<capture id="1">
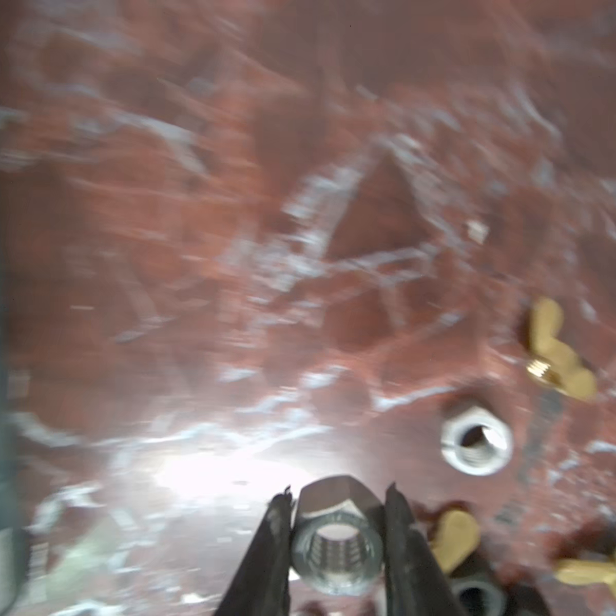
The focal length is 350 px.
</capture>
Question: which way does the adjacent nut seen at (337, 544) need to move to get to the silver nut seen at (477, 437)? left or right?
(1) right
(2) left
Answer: (1) right

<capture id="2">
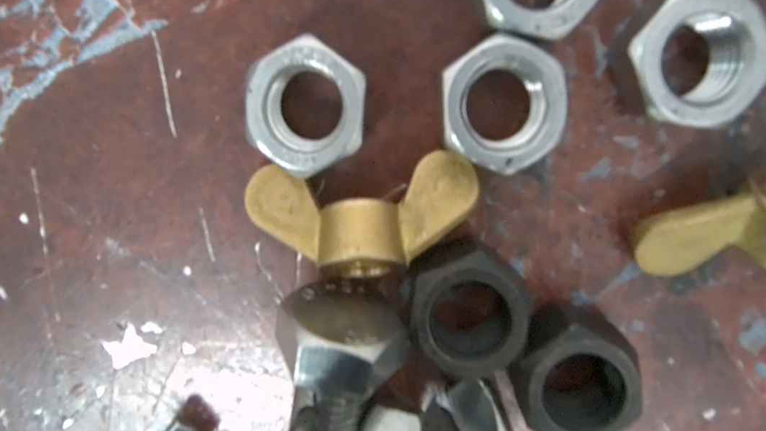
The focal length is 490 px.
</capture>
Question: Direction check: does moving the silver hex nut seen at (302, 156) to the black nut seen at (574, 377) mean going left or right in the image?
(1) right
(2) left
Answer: (1) right

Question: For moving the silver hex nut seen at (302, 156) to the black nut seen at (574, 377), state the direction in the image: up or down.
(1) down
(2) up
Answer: (1) down

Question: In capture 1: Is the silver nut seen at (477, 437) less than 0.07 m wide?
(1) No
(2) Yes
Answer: (2) Yes

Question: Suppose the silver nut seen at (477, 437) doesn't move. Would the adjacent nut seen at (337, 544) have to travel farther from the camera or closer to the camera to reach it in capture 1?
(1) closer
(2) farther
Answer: (2) farther

